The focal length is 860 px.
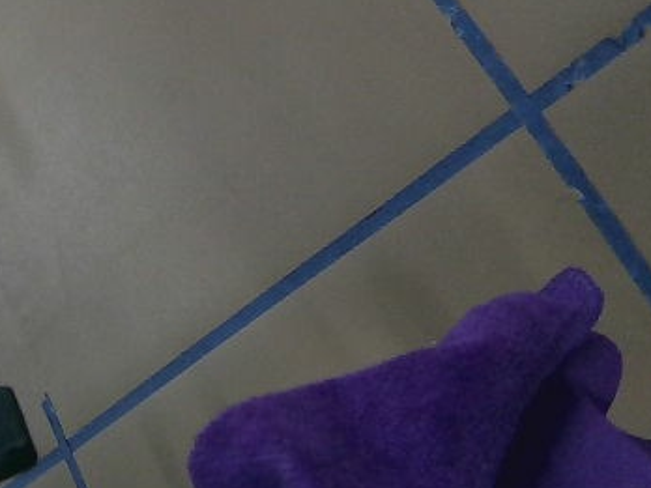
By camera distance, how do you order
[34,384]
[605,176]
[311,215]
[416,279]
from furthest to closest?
[34,384] > [311,215] > [416,279] > [605,176]

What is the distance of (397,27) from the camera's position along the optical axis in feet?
1.448

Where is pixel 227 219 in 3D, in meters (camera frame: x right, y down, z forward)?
(-0.059, -0.014, 0.514)

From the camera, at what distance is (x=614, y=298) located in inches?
15.75

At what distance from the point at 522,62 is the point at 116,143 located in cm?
27.4

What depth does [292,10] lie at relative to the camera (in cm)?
47.4

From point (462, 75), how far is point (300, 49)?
3.83 inches

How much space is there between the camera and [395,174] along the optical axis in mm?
451

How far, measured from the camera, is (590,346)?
0.240 meters

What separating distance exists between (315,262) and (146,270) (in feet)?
0.431

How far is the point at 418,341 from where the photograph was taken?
0.454 m

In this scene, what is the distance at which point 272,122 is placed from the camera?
19.26 inches

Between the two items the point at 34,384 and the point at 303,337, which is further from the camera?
the point at 34,384

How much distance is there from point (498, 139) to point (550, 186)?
33 millimetres

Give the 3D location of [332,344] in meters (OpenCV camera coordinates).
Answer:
(0.003, 0.055, 0.483)

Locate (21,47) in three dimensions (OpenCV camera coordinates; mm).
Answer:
(-221, -143, 601)

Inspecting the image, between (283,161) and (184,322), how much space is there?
127 millimetres

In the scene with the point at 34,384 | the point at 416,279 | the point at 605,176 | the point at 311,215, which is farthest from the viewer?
the point at 34,384

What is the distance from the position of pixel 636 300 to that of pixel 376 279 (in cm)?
12.8

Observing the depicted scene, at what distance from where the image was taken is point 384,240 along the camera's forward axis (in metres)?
0.459

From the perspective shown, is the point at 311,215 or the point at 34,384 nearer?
the point at 311,215

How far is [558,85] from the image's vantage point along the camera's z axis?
40.2 cm

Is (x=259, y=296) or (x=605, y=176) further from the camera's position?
(x=259, y=296)
